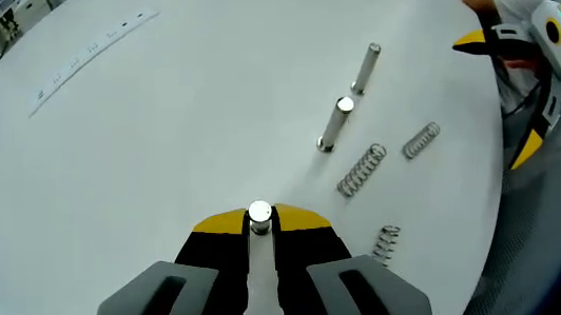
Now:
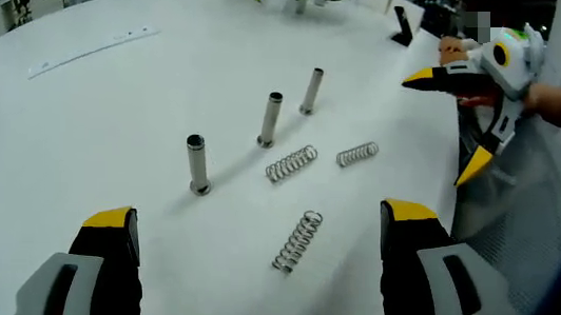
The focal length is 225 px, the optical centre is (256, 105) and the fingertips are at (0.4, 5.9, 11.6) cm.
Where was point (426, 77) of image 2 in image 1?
[478, 41]
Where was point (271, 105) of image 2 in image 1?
[338, 114]
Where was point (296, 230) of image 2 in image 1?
[376, 245]
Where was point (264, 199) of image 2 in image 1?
[339, 219]
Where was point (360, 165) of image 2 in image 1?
[425, 153]
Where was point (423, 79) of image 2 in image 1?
[474, 43]
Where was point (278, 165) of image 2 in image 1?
[349, 176]
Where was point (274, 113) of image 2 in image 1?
[340, 119]
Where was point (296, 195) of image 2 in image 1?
[371, 205]
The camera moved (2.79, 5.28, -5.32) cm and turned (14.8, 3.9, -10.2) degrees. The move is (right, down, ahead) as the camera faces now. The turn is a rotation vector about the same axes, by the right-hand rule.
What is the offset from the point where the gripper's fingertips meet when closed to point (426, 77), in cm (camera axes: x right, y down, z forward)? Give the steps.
In image 1: (478, 41)
Lens distortion: large, but it has little effect on this depth
With the camera's turn undone = (478, 41) rotated by (-14.8, -3.9, 10.2) degrees = (449, 138)
Parallax in y = 138 - 77 = 61 px
Pixels from centre = 138 - 105 = 33 px
Depth = (focal length * move down - pixels from centre * move ahead) / parallax = (225 * 5.28 - 33 * (-5.32)) / 61 = (1188 - (-175.56)) / 61 = 1363.56 / 61 = 22.4 cm
Right of the camera ~ 21.7 cm
Down from the camera ~ -3.6 cm
From the fingertips = (right, down, depth) - fingertips = (21.7, -3.6, 22.4) - (0.4, 5.9, 11.6) = (21.3, -9.5, 10.8) cm
Between the fingers? no
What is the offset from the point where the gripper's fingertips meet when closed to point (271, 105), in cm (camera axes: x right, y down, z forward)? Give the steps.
In image 1: (338, 114)
Lens distortion: small
With the camera's turn undone = (338, 114) rotated by (-14.8, -3.9, 10.2) degrees = (317, 187)
Parallax in y = 187 - 105 = 82 px
Pixels from centre = 187 - 105 = 82 px
Depth = (focal length * move down - pixels from centre * move ahead) / parallax = (225 * 5.28 - 82 * (-5.32)) / 82 = (1188 - (-436.24)) / 82 = 1624.24 / 82 = 19.8 cm
Right of the camera = (x - centre x) * depth / focal length = (271 - 256) * 19.8 / 225 = 1.3 cm
Down from the camera = (y - centre y) * depth / focal length = (105 - 105) * 19.8 / 225 = 0.0 cm
From the fingertips = (right, down, depth) - fingertips = (1.3, 0.0, 19.8) - (0.4, 5.9, 11.6) = (0.9, -5.9, 8.2) cm
Between the fingers? no
